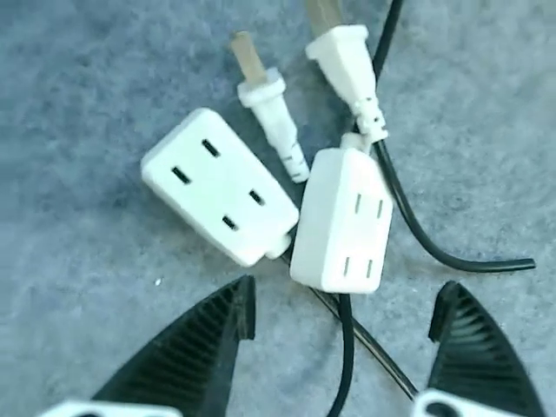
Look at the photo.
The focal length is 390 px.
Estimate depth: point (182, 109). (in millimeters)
137 mm.
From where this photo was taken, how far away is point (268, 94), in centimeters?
12.9 cm.
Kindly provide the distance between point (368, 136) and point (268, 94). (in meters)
0.040 m.
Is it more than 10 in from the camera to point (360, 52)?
No.
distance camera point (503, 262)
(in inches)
7.4 in.
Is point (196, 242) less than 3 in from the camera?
No.
